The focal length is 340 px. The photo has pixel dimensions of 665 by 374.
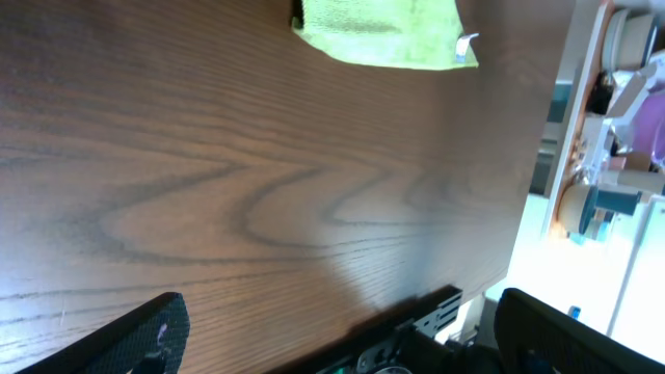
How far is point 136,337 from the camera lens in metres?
0.074

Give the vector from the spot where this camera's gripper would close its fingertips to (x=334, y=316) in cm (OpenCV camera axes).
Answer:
(0.0, 11.0, 28.2)

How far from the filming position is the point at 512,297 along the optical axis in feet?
0.268

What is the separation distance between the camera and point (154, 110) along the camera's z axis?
0.648ft

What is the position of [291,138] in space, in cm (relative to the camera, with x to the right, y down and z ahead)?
(-3.5, -4.0, 27.5)

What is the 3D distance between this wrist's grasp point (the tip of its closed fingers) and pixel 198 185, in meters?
0.165

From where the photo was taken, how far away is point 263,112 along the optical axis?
251 millimetres

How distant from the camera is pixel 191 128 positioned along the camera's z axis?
0.216 metres

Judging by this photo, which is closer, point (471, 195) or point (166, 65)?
point (166, 65)

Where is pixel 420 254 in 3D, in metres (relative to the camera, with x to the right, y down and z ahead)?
(0.125, 0.097, 0.494)

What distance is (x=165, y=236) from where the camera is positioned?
0.722ft

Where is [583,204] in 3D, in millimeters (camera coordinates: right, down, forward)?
(790, 52, 1063)

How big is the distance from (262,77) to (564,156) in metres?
1.131

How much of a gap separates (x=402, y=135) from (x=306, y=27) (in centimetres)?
18.5

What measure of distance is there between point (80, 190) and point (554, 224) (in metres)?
1.312

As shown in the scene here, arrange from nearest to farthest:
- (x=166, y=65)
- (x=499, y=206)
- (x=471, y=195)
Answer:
(x=166, y=65) → (x=471, y=195) → (x=499, y=206)

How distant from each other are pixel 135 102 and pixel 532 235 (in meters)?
1.263

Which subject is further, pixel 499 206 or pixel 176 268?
pixel 499 206

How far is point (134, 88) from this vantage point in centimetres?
18.8

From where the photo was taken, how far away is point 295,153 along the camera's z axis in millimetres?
282

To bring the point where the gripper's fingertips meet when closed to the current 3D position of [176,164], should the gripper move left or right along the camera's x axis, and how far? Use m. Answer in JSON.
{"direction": "left", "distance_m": 0.100}

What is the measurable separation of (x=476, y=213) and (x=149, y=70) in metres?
0.578

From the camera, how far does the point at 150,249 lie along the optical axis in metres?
0.215

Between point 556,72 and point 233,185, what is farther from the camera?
point 556,72

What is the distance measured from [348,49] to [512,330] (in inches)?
10.23

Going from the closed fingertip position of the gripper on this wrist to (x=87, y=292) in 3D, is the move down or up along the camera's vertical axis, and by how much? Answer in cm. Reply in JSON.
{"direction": "down", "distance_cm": 2.8}

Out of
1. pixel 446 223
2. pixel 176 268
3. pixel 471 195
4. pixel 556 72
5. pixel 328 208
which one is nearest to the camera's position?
pixel 176 268
